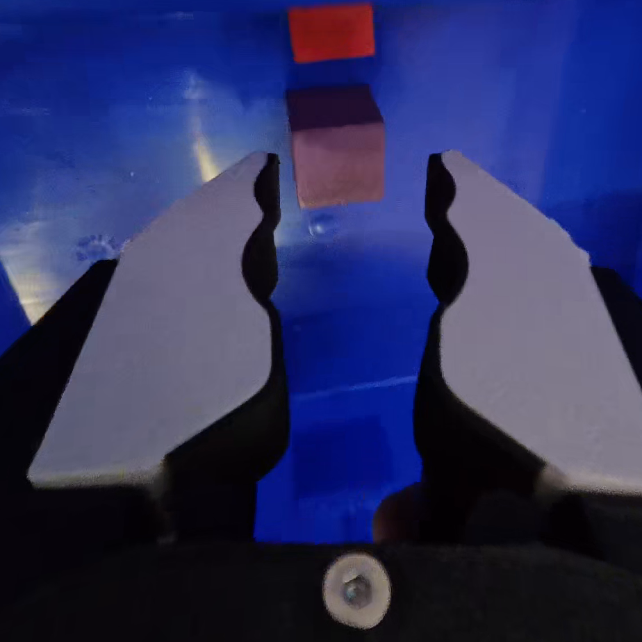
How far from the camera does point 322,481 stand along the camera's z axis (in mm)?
238

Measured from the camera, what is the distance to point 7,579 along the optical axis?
0.061 m

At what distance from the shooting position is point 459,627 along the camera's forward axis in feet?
0.173

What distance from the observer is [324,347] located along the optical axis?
9.43 inches

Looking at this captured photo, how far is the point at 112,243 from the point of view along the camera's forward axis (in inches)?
7.44

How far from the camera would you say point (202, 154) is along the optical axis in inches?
6.62

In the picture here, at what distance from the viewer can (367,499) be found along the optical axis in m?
0.232

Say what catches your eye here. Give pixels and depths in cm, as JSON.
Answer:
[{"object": "purple cube", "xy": [338, 158], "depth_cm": 14.5}, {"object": "smaller red cube", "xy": [330, 32], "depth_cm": 12.4}]

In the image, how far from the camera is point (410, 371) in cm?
26.0
